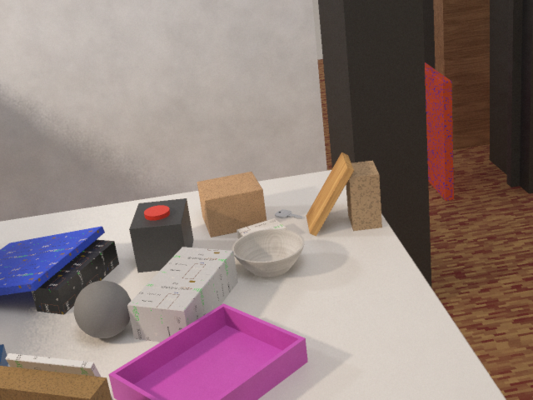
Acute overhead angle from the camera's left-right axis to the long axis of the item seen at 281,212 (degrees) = 38
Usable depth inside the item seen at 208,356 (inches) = 1.0
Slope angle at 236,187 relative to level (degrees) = 0
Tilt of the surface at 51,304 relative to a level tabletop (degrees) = 90
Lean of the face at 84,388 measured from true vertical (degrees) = 90
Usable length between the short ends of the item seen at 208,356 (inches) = 6.0
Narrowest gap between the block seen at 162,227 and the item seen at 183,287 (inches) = 1.1
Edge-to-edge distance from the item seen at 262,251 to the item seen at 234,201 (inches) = 3.1
